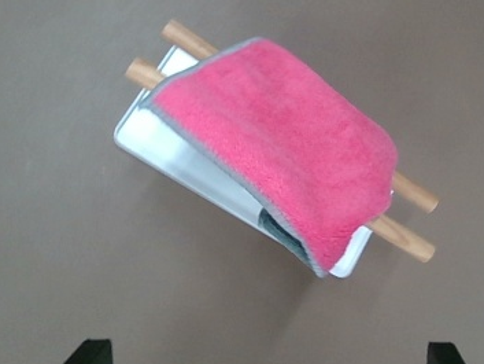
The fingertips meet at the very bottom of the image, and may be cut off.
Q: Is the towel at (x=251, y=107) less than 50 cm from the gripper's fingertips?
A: Yes
